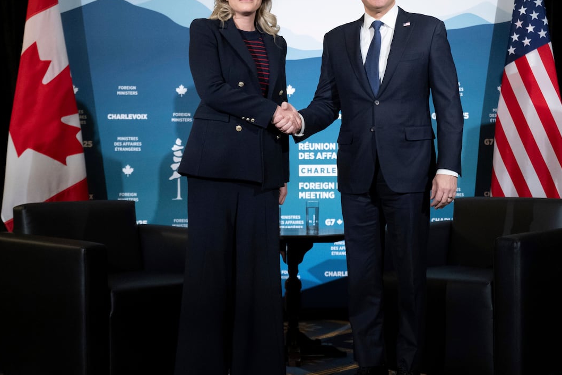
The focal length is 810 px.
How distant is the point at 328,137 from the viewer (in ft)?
16.2

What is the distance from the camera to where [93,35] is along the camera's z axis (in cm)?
488

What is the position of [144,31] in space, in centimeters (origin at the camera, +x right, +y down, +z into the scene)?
(-83, -95, 489)

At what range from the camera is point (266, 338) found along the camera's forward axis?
3.05 metres

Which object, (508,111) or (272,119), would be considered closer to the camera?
(272,119)

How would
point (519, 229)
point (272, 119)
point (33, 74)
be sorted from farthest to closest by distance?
point (33, 74)
point (519, 229)
point (272, 119)

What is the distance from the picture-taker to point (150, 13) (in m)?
4.89

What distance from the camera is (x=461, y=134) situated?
2.97 m

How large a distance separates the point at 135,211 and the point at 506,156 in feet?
7.15

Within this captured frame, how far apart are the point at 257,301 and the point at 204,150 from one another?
1.98ft

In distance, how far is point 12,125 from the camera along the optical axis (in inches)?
181

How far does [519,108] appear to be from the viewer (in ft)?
15.5

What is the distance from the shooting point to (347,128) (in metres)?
3.14

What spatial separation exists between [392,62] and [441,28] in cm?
23

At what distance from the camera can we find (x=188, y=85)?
16.1 feet

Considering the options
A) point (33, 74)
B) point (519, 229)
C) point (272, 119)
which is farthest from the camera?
point (33, 74)

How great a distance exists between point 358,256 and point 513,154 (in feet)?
6.42

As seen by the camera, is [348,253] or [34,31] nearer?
[348,253]

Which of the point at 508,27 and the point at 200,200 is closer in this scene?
the point at 200,200

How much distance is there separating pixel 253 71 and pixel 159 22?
2.04 meters

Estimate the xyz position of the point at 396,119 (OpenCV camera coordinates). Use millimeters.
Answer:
(434, -256, 3015)

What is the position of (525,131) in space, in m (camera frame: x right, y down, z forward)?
(1.43, -0.33, 4.68)

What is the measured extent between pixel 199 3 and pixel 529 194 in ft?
7.46
